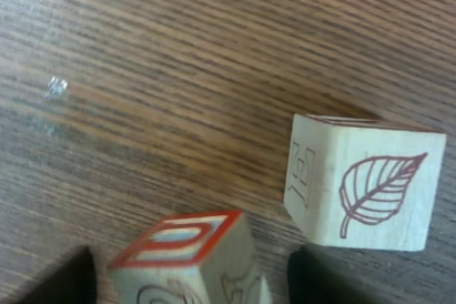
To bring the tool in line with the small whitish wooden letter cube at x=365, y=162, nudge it right.
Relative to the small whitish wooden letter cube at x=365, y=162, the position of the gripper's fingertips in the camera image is lower.
